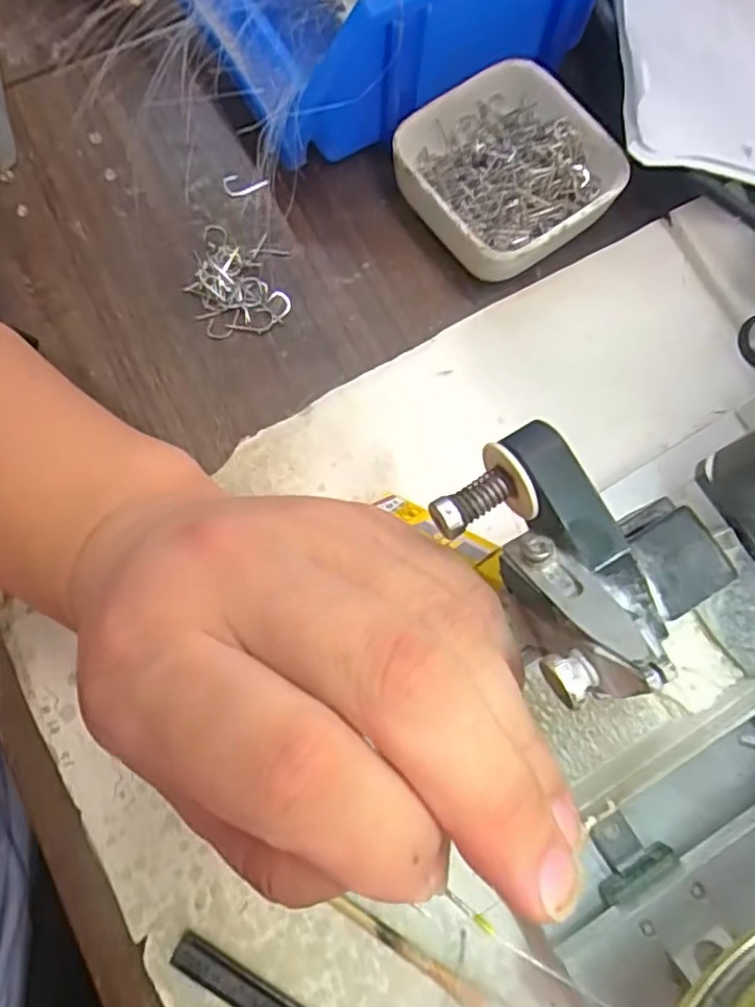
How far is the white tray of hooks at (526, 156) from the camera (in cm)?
29.4
